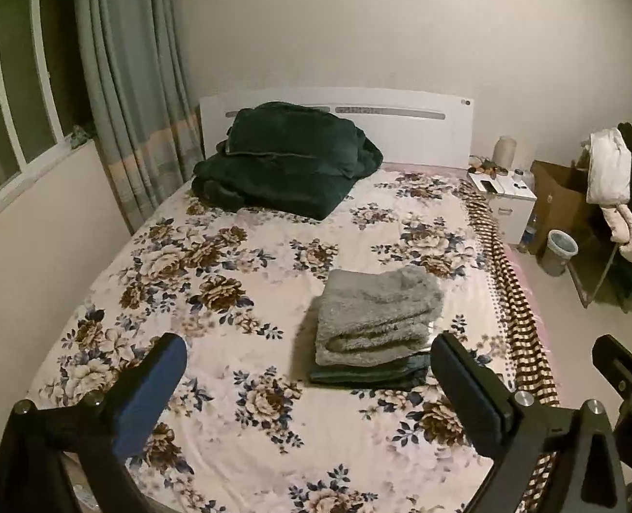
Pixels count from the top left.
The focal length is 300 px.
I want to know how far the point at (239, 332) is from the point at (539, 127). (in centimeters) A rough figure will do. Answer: 220
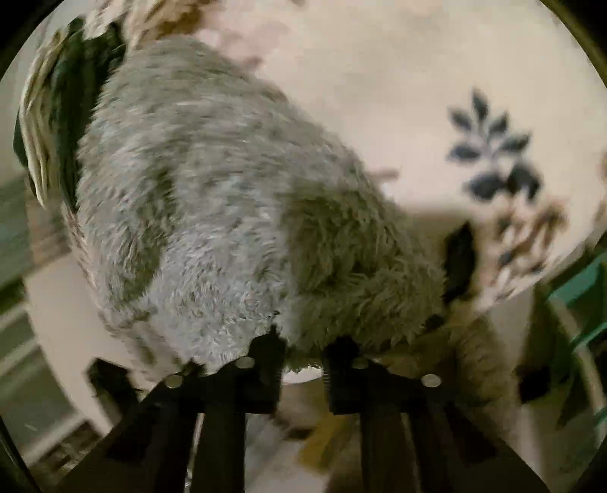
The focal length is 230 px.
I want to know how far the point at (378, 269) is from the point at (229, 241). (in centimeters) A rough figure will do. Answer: 8
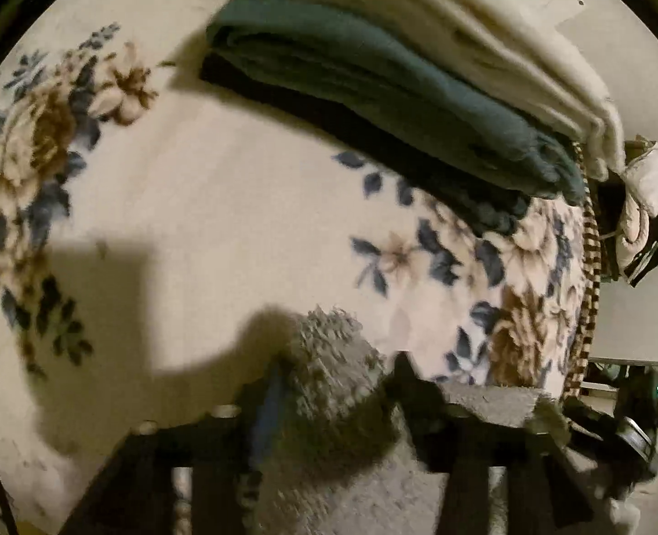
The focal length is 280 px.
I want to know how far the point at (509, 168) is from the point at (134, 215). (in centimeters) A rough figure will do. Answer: 24
